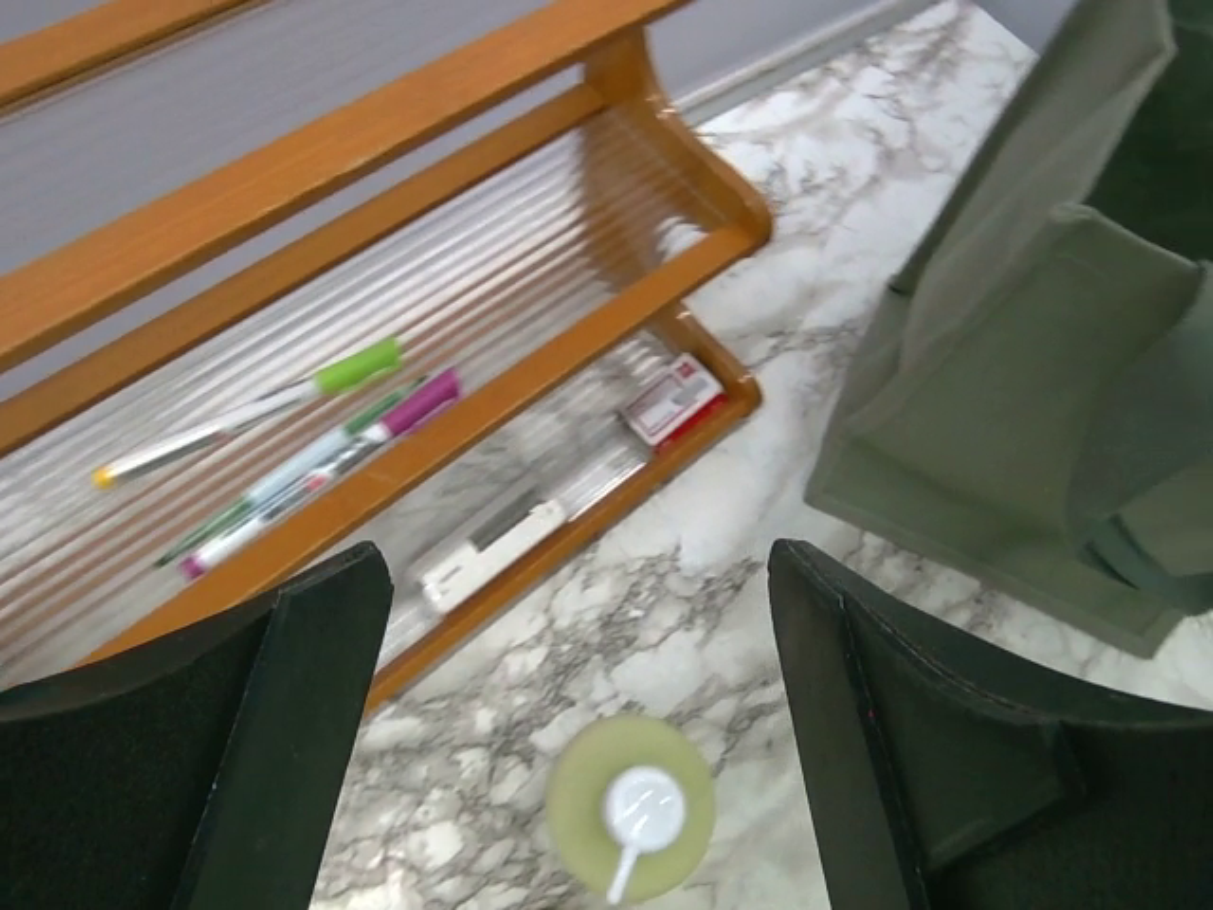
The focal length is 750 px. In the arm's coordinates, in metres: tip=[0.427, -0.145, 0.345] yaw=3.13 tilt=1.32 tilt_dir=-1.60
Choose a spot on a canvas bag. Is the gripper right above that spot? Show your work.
Canvas bag: at (1020, 427)
Where the gripper would land: (565, 733)
Gap right in the picture: about 0.214 m
Gap up in the picture: about 0.118 m
Picture right, in the arm's axes = (cos(yaw), sin(yaw)) = (cos(3.13), sin(3.13)) = (-1.000, 0.012)
Picture up, in the arm's axes = (-sin(yaw), cos(yaw)) = (-0.012, -1.000)
Move = gap right * picture right + gap up * picture up = 0.214 * (-1.000, 0.012) + 0.118 * (-0.012, -1.000) = (-0.215, -0.115) m
Target = tip + move = (0.427, -0.145) + (-0.215, -0.115) = (0.212, -0.260) m
Length of the move = sqrt((-0.215)^2 + (-0.115)^2) = 0.244 m
Lined up (within 0.02 m)? 0.244 >= 0.02, so no
